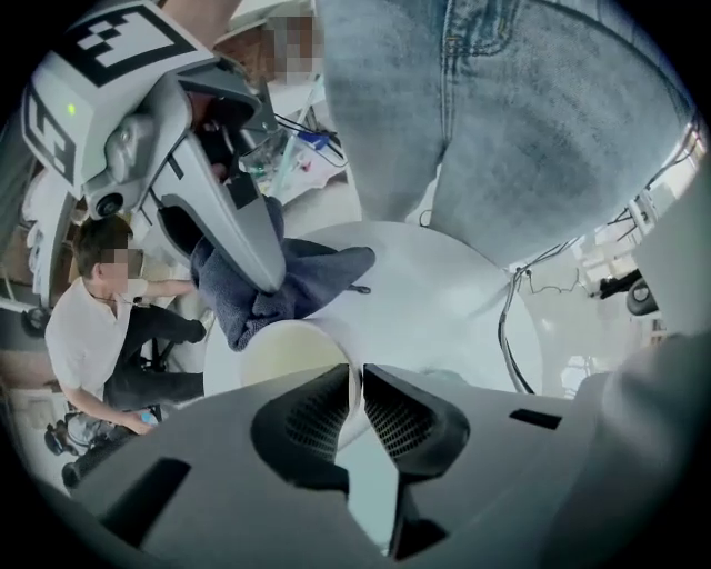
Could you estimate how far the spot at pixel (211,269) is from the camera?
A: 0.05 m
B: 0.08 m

B

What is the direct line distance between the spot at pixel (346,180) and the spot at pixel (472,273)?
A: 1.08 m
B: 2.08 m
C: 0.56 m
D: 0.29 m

A

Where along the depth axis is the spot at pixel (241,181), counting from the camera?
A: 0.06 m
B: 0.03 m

A

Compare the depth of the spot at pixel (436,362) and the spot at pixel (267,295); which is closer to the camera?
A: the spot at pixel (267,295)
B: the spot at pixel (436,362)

A

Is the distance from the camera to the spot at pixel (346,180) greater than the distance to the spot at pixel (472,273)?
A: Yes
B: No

A

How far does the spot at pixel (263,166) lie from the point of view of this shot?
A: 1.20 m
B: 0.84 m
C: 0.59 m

B

